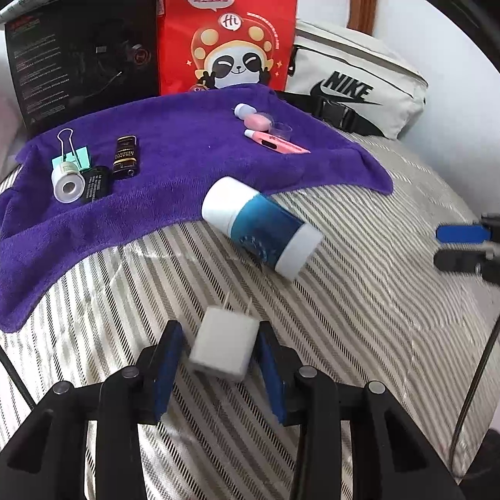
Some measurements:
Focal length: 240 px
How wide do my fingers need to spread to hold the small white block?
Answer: around 2.6 centimetres
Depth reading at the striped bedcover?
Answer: around 13.6 centimetres
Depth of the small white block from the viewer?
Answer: around 10.2 centimetres
